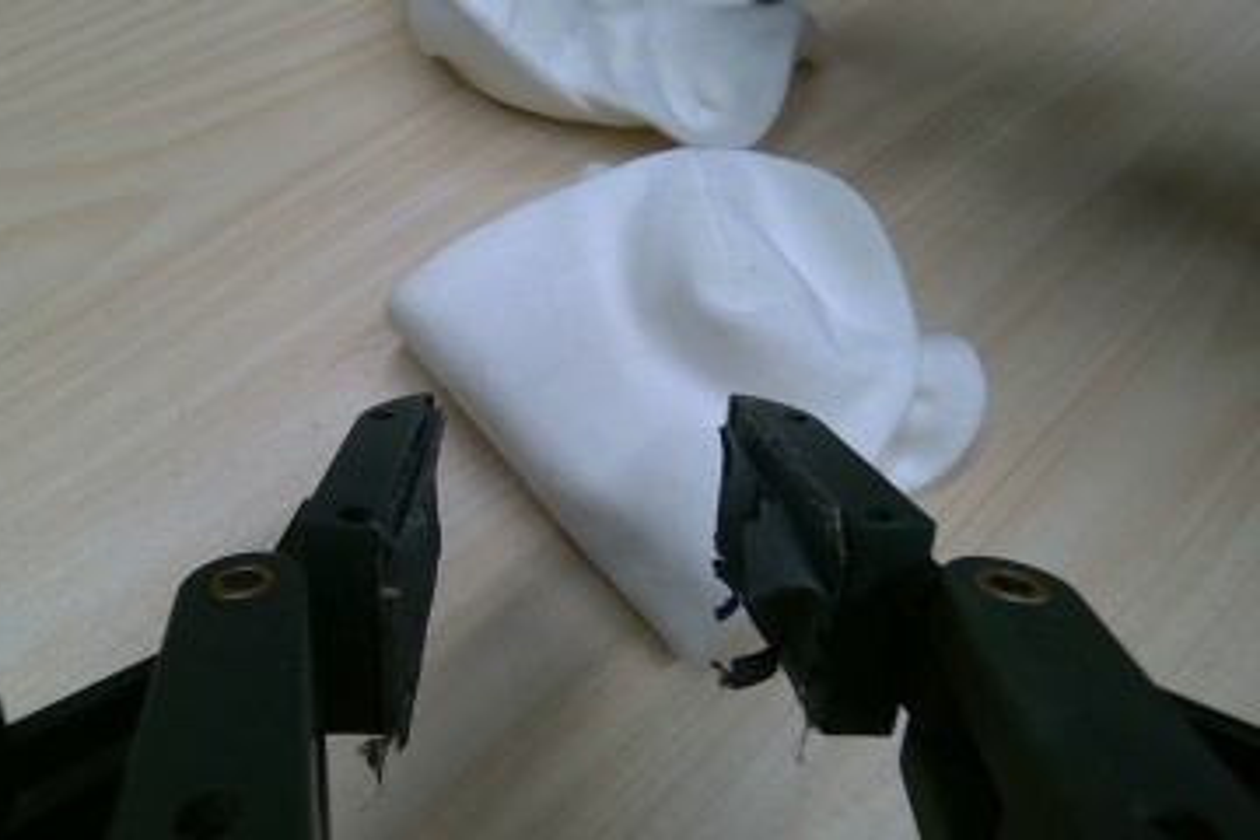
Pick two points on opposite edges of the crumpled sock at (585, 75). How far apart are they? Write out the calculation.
Real size ≈ 8.1 cm
Endpoints: (460, 75), (789, 75)
Size in the image = 789 − 460 = 329 px
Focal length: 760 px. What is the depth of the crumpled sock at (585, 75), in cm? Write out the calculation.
Distance = focal length × real size / size in the image = 760 × 8.1 / 329 = 18.7 cm
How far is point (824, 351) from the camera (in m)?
0.13
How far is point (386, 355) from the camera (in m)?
0.15
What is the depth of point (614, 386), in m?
0.14
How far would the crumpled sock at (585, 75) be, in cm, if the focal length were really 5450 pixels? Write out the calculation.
Distance = focal length × real size / size in the image = 5450 × 8.1 / 329 = 134.2 cm
